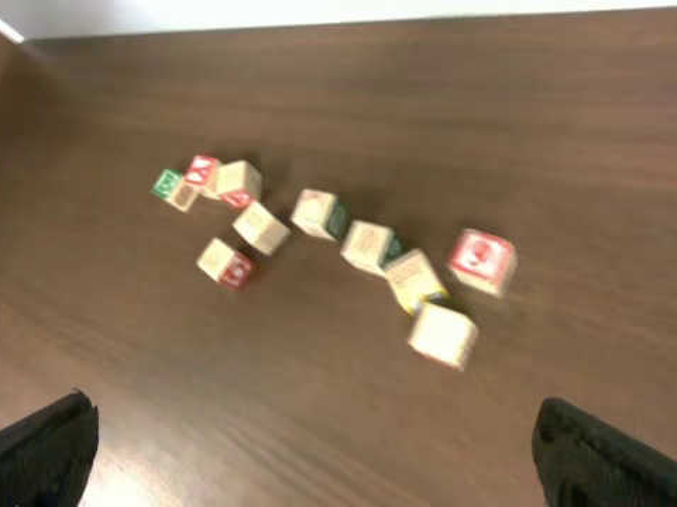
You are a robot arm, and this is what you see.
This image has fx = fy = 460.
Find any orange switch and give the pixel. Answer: The camera can't see the orange switch from here.
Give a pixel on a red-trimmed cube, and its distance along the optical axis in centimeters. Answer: 481,259, 29.4 cm
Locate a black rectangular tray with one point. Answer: I can't tell, because I don't see any black rectangular tray.
